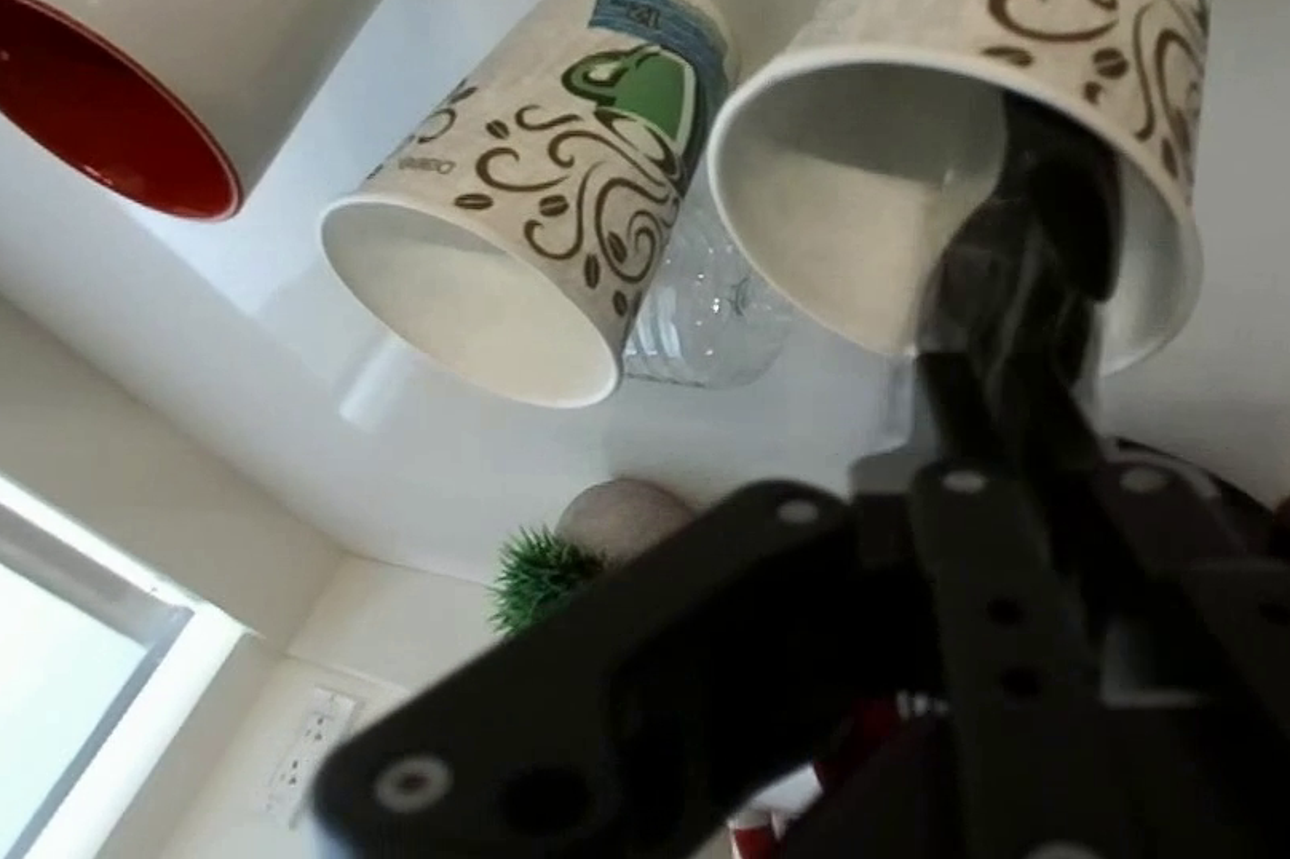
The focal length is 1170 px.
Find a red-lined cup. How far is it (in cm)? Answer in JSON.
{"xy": [147, 23], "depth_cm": 28.2}
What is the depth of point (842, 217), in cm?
24.8
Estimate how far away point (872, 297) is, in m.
0.245
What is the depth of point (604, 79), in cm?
30.7
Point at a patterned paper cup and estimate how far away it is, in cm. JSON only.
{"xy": [551, 190], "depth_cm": 28.4}
